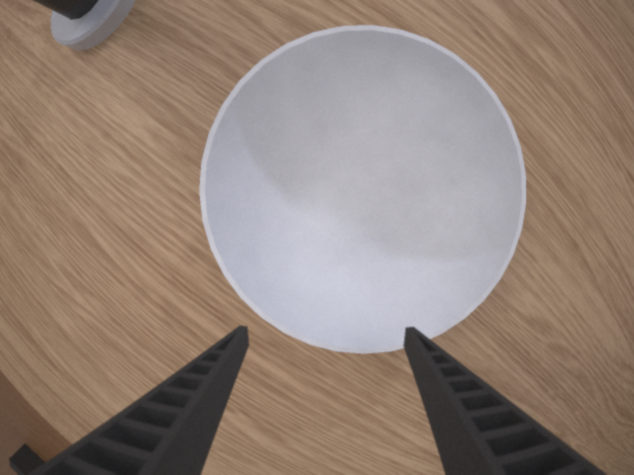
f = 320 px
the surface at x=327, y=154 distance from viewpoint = 0.192 m
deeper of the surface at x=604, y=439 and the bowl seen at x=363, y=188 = the surface at x=604, y=439
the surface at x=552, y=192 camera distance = 0.193 m
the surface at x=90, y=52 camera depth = 0.185 m
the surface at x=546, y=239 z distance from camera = 0.200 m
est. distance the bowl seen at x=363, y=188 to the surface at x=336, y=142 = 0.033 m
